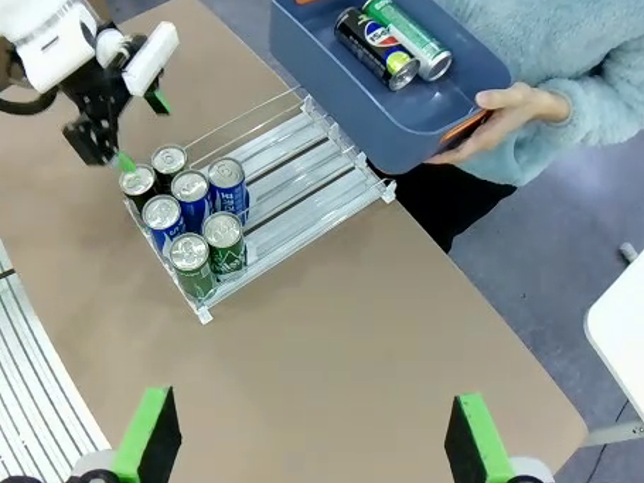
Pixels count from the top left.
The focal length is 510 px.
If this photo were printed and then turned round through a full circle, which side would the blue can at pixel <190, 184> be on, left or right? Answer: Left
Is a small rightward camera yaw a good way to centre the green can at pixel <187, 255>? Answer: No
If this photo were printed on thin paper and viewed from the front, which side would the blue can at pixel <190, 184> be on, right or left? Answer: Left
